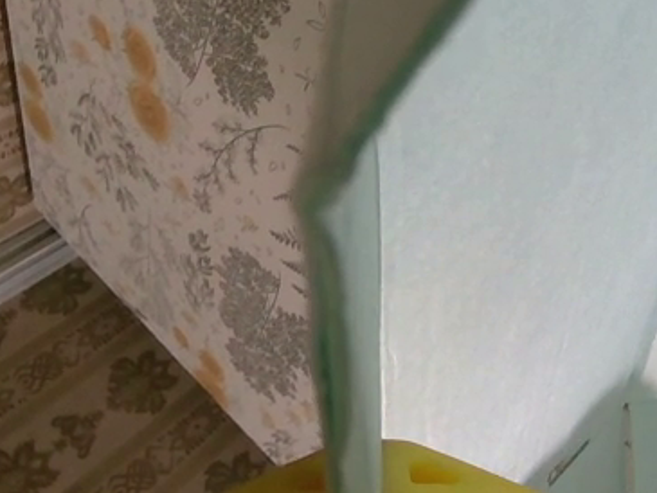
For the surface at (105, 72) and the surface at (296, 135), whose distance to the camera is larger?
the surface at (105, 72)
For the surface at (263, 308) and the surface at (108, 279), whose distance to the camera is larger?
the surface at (108, 279)
For the surface at (54, 393) and the surface at (71, 170), whose distance to the camera is larger?
the surface at (54, 393)
